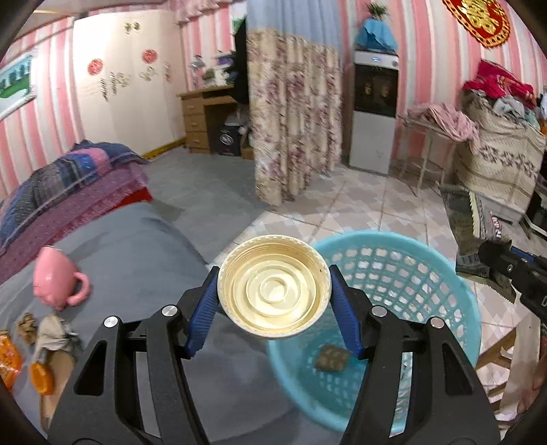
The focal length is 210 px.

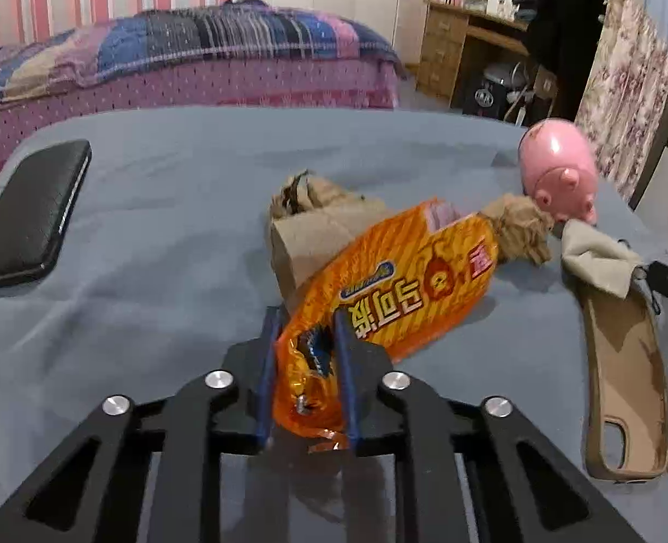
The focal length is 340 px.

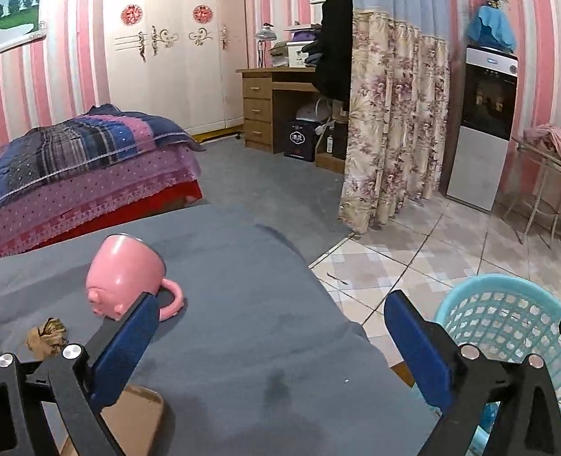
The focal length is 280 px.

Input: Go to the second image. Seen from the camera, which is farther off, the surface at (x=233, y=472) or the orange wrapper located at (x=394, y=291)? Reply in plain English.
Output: The orange wrapper located at (x=394, y=291) is further away.
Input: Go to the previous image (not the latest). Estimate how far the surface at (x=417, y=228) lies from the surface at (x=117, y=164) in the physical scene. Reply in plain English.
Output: 23.5 centimetres or so.
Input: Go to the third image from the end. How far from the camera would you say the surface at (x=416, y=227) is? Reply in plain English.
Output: It's about 103.0 centimetres away.
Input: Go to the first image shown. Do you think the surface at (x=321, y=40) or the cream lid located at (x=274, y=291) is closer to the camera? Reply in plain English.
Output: That's the cream lid located at (x=274, y=291).
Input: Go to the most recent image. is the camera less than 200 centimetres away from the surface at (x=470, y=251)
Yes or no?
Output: yes
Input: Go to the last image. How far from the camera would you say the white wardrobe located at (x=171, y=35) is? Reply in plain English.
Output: I'd say 199.4 centimetres.
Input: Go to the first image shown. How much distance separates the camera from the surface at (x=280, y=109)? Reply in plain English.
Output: I'd estimate 90.7 centimetres.
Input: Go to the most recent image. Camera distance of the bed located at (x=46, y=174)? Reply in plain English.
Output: Roughly 76.6 centimetres.
